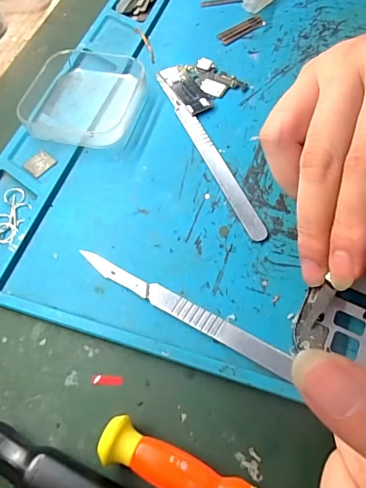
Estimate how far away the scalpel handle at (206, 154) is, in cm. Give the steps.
Edge pixels: (166, 68), (258, 243)
Actual size ≈ 11.0 cm
Size in the image = √((258 - 166)² + (243 - 68)²) = 198 px
Focal length ≈ 420 px
Distance = focal length · actual size / size in the image = 420 · 11.0 / 198 = 23.3 cm
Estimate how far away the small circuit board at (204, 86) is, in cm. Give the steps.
Edge pixels: (159, 72), (248, 88)
Actual size ≈ 5.6 cm
Size in the image = √((248 - 159)² + (88 - 72)²) = 90 px
Distance = focal length · actual size / size in the image = 420 · 5.6 / 90 = 26.1 cm
